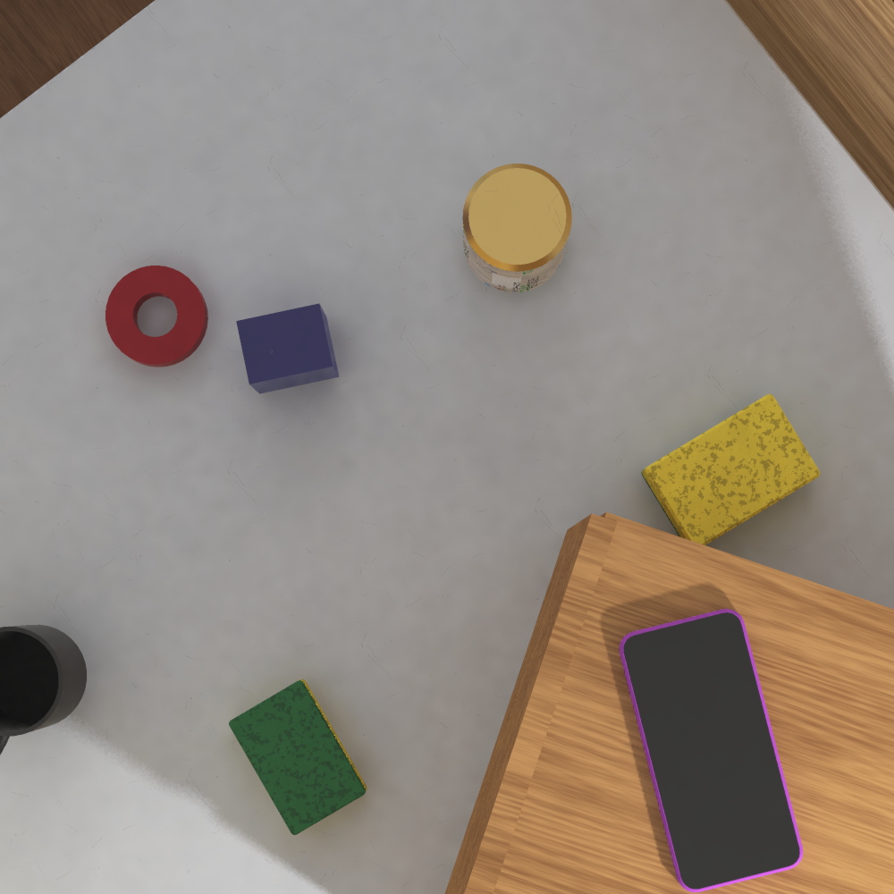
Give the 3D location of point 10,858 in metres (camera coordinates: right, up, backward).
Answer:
(-0.312, -0.294, -1.515)

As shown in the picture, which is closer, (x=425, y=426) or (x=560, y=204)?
(x=560, y=204)

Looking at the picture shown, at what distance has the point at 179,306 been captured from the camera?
4.992 feet

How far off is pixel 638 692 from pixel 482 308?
1.399 ft

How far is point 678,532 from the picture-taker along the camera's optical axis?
1515 millimetres

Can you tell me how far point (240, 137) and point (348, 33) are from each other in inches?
4.31

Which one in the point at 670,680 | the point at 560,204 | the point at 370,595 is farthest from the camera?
the point at 370,595

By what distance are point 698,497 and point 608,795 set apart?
34.0 centimetres

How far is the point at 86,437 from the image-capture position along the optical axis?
1.535 m

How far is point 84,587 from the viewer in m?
1.528

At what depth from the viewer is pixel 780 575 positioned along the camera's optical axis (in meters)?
1.206

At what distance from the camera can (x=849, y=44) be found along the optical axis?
1493 millimetres

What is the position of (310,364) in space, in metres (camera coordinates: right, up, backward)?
(-0.094, 0.057, -1.465)

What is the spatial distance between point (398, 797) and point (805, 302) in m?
0.461

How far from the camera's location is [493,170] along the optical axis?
1436 millimetres

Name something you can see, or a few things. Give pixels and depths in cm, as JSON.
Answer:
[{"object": "block", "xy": [287, 349], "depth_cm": 146.6}]

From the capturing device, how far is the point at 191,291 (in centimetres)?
152.2

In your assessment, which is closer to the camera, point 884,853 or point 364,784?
point 884,853
